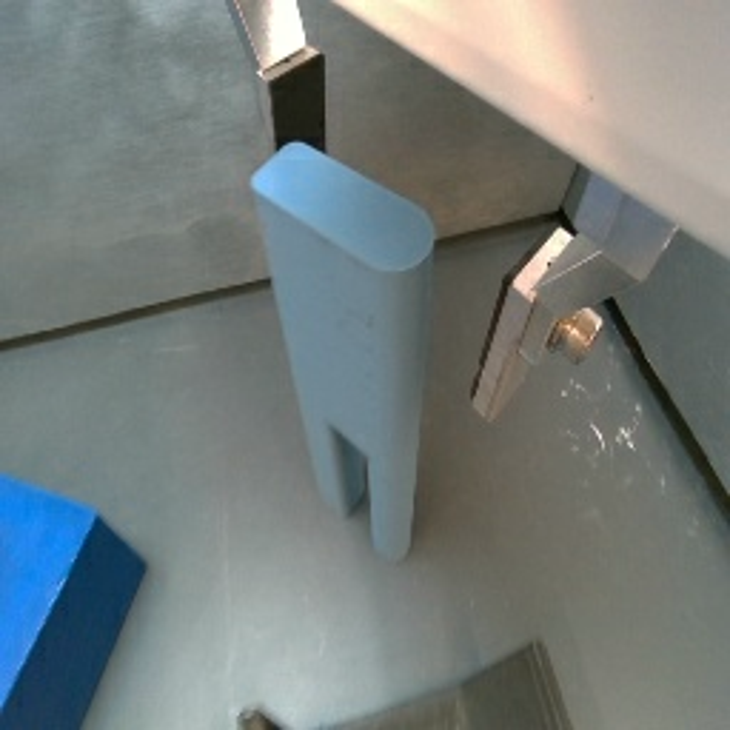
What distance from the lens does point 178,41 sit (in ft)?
0.93

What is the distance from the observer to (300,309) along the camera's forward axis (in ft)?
0.46

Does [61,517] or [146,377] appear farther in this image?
[146,377]

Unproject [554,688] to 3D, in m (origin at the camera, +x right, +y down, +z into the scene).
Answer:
(0.072, 0.088, 0.161)

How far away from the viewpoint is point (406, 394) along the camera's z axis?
13.5cm

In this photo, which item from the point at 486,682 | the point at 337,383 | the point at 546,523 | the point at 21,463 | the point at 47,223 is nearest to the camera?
the point at 337,383

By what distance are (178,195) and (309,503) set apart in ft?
0.58

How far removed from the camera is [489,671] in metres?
0.18

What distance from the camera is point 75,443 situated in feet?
0.87

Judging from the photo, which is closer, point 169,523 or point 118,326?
point 169,523

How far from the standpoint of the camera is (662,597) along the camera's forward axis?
20.7 cm

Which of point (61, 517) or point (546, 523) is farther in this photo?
point (546, 523)

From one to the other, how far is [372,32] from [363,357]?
22.8 cm

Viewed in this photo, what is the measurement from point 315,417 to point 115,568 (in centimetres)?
11.3

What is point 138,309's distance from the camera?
0.31 meters

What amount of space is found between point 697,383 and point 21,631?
0.32m

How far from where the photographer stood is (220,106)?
0.29 metres

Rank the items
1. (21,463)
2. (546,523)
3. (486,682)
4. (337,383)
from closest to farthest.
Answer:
(337,383)
(486,682)
(546,523)
(21,463)

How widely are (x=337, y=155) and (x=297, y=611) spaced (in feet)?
0.71

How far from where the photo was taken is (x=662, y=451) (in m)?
0.24

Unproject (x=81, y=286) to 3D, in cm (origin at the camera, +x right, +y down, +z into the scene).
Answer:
(-18.5, -4.1, 29.9)

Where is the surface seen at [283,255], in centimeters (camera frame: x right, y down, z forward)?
(-2.1, -2.4, 12.9)

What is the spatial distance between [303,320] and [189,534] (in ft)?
0.46
